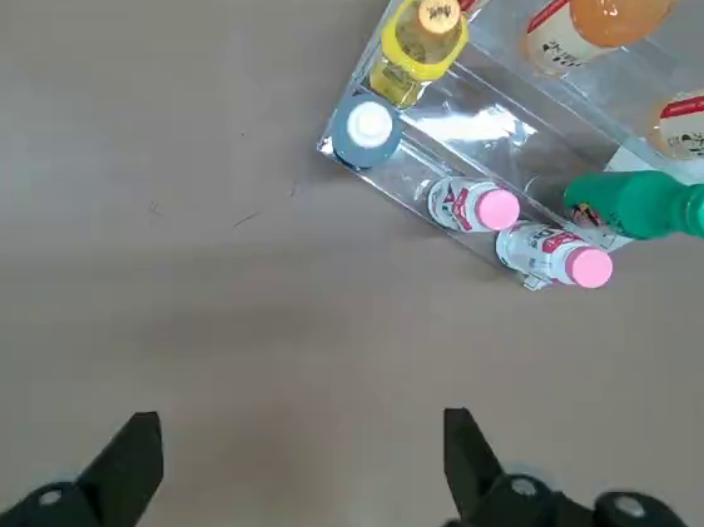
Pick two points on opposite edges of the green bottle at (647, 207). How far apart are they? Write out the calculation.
Physical size ≈ 6.0 cm
Opposite edges: (647, 238), (648, 172)
Size in pixels = √((648 − 647)² + (238 − 172)²) = 66 px
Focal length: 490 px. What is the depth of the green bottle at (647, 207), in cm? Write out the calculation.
Distance = focal length × physical size / size in pixels = 490 × 6.0 / 66 = 44.5 cm
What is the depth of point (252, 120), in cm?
64.0
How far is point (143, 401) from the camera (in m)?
0.691
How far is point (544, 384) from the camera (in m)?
0.686
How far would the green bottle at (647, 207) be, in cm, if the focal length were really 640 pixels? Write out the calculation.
Distance = focal length × physical size / size in pixels = 640 × 6.0 / 66 = 58.2 cm
